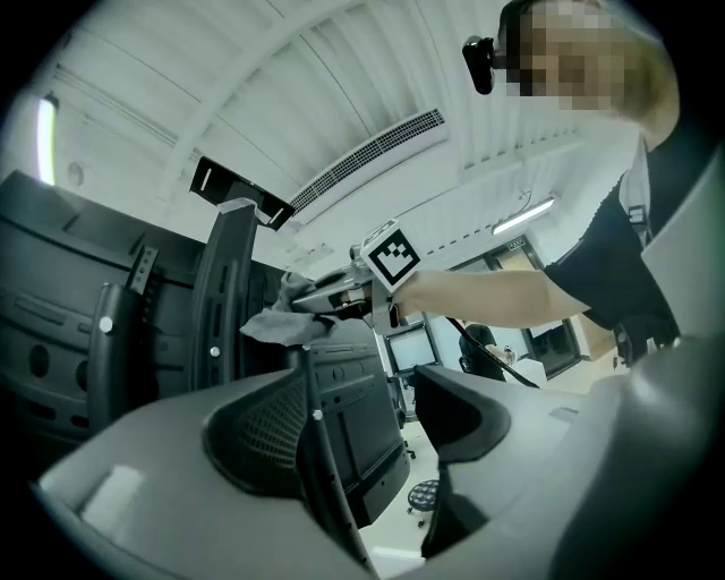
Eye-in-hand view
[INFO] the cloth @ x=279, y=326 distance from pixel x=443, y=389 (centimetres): 21
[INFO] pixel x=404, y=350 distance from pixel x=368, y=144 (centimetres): 344
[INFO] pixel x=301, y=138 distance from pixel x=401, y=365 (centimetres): 382
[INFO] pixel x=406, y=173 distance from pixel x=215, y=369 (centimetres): 153
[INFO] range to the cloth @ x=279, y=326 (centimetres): 22
